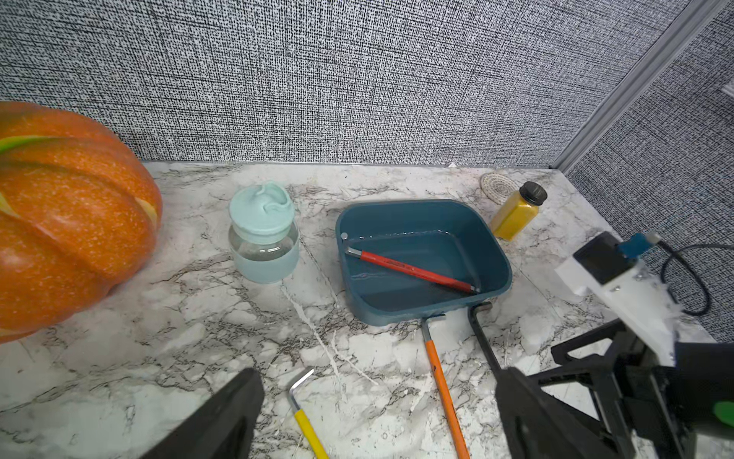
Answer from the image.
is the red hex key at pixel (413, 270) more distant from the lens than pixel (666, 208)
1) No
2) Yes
1
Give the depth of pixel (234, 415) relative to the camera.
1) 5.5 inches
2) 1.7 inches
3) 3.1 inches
3
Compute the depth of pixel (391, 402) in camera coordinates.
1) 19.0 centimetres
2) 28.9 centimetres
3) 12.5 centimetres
2
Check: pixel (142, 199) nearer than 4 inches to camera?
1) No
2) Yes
1
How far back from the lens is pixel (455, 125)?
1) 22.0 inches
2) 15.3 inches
1
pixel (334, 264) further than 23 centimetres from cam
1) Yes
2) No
1
